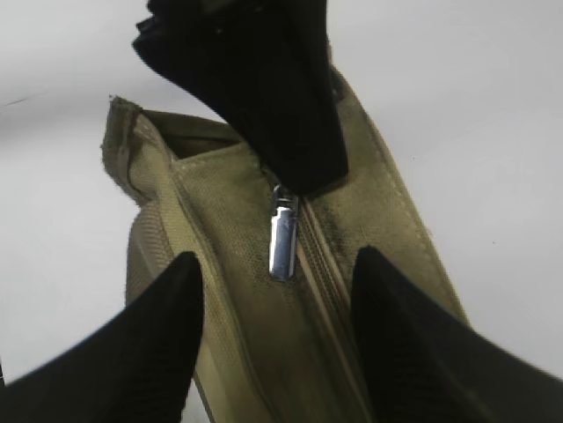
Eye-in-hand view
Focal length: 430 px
### How long would a straight line from pixel 140,310 to the zipper @ 321,256 be in cm? Just the number.
7

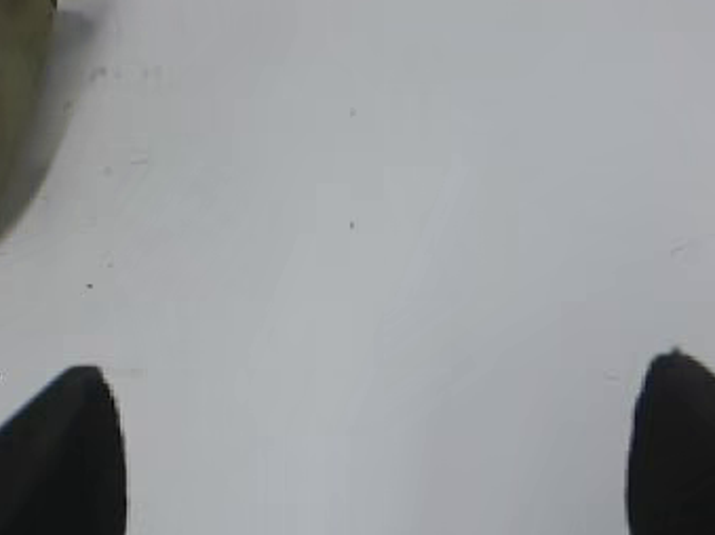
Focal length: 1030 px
### How long would a straight line from pixel 308,390 to pixel 646,300 be in cm? Just the number.
13

